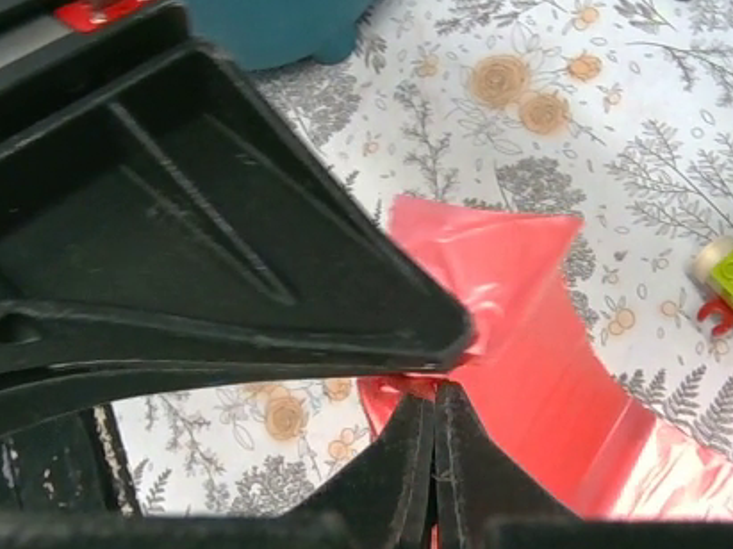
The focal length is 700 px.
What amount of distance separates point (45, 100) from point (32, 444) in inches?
17.83

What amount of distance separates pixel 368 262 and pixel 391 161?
0.34 metres

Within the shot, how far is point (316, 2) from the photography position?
1.501ft

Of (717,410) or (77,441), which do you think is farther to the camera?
(77,441)

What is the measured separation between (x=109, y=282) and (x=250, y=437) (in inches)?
13.08

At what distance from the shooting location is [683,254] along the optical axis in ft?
1.23

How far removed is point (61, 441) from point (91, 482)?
0.137 ft

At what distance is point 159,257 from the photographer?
0.14 meters

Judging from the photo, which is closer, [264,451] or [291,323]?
[291,323]

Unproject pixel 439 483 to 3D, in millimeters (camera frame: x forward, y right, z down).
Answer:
(91, 10, 28)

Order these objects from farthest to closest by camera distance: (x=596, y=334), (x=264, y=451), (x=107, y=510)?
1. (x=107, y=510)
2. (x=264, y=451)
3. (x=596, y=334)

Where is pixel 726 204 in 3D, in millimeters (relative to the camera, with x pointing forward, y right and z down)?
(375, 202, -40)

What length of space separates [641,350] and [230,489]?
262mm

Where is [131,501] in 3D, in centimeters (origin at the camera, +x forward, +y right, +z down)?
(46.9, -15.3, 14.9)

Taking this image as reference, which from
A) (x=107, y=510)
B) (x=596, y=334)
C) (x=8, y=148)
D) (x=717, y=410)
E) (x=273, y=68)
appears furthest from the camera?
(x=273, y=68)

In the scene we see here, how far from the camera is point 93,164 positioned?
138mm

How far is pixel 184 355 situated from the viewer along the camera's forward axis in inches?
5.13

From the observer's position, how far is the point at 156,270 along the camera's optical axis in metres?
0.13

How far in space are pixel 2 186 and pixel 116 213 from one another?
0.02 meters

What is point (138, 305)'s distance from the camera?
0.424ft

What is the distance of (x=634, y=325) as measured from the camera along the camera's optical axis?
0.38 meters

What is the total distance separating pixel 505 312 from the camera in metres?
0.16

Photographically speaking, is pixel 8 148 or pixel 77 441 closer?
pixel 8 148
